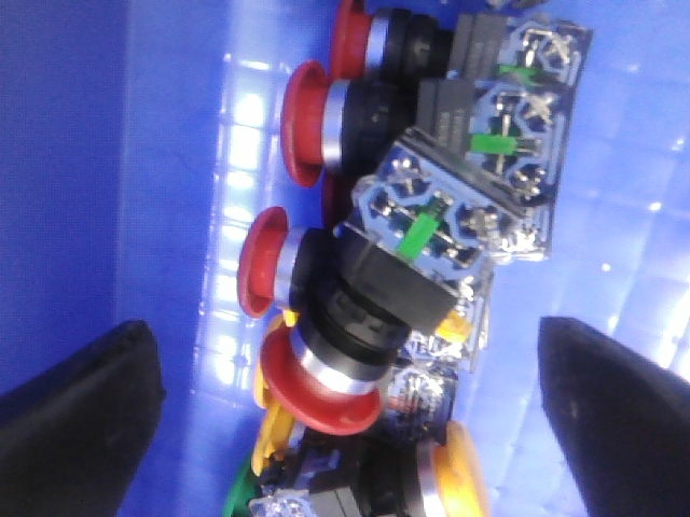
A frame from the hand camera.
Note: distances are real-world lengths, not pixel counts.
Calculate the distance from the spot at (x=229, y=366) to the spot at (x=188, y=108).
The distance is about 4.6 inches.
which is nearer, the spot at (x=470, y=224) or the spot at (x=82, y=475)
I'd say the spot at (x=82, y=475).
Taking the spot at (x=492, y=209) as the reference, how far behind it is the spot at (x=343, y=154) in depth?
The gap is 1.5 inches.
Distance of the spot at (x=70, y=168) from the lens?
It's 8.1 inches away.
